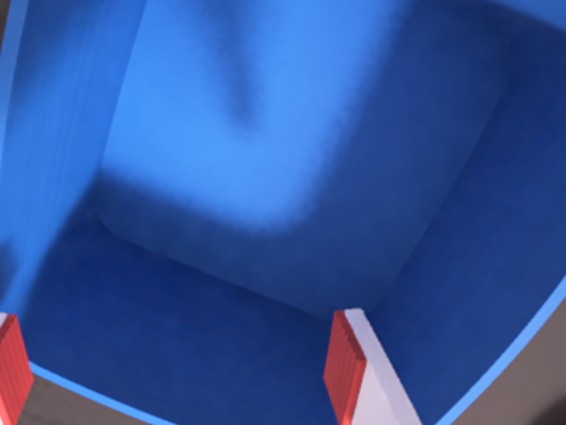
Prompt: How far does the camera sit from the bin at (295, 143)? No need to be exact. Use a full sentence.
Response: The picture puts the bin at (295, 143) at a depth of 6 inches.

Prompt: How far does the camera sit from the surface at (49, 346)? No need to be exact. Use a full sentence.
Response: The picture puts the surface at (49, 346) at a depth of 4 inches.

Prompt: How far does the camera sit from the surface at (262, 353)? No need to be exact. Use a full sentence.
Response: The picture puts the surface at (262, 353) at a depth of 6 inches.

Prompt: How far does the camera sit from the surface at (270, 303)? No need to be exact. Use a full sentence.
Response: The picture puts the surface at (270, 303) at a depth of 7 inches.

